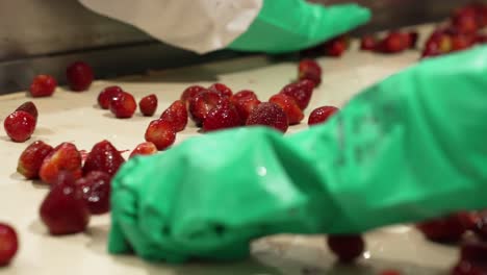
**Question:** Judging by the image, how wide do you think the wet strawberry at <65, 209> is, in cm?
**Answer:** Around 2.8 cm.

